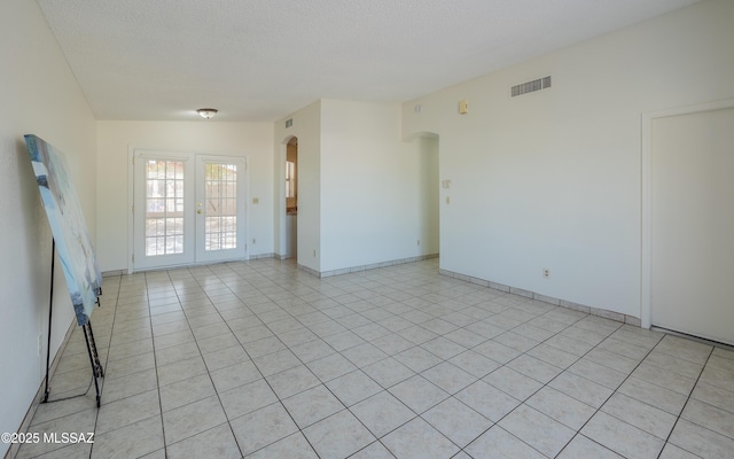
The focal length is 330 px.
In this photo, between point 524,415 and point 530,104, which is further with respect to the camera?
point 530,104

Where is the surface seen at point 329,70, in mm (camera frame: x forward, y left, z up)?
(4078, 458, 1950)

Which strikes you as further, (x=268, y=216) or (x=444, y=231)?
(x=268, y=216)

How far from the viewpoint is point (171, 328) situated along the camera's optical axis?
3443 mm

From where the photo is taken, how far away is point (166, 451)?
1.77 m

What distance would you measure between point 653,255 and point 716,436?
194 cm

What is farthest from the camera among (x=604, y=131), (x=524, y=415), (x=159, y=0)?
(x=604, y=131)

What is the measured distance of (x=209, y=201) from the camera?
644cm

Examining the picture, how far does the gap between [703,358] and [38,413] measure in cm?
488

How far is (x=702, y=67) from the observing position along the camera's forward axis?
2.95 meters

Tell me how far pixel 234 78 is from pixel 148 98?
1.45 meters

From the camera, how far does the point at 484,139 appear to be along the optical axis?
4.74 m

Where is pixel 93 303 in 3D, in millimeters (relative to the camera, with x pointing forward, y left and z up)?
(2525, 2079, -562)

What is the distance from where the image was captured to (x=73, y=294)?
1.99 metres

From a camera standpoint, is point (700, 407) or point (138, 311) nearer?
point (700, 407)

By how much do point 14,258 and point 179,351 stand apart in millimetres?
1461

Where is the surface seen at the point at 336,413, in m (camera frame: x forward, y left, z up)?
(2.08, 0.19, -1.15)

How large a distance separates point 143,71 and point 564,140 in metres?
4.84

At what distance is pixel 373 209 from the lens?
6.00 meters

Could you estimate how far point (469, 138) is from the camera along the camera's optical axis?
495 cm

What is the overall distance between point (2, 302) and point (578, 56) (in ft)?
16.9

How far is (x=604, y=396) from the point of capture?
2240 millimetres

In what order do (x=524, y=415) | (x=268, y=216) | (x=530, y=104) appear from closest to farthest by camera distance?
(x=524, y=415)
(x=530, y=104)
(x=268, y=216)
